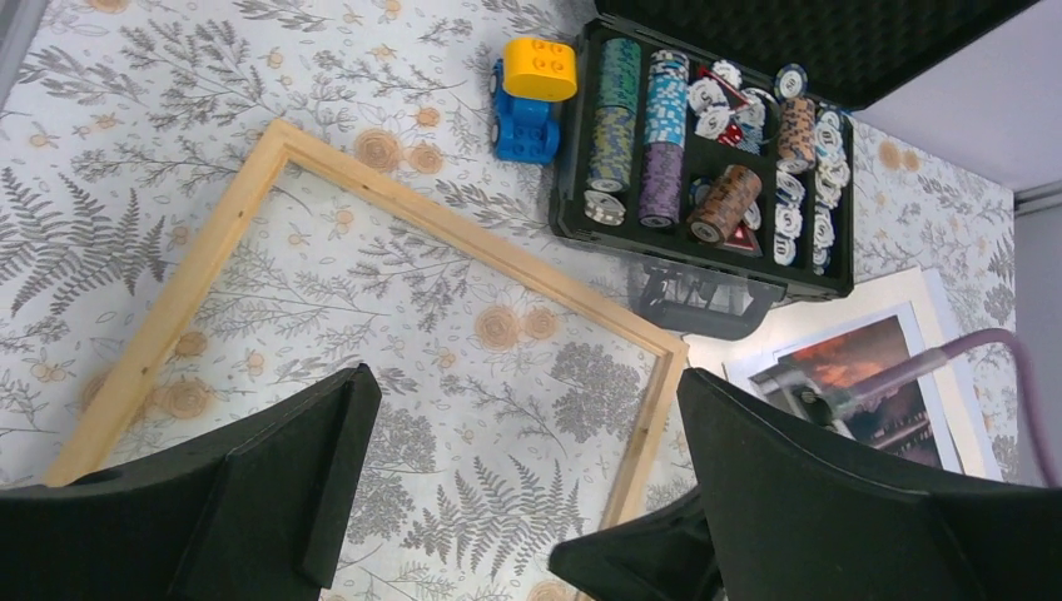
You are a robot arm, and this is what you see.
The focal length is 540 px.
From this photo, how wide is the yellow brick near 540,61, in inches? 2.4 in
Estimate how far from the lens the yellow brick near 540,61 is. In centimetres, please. 43.4 cm
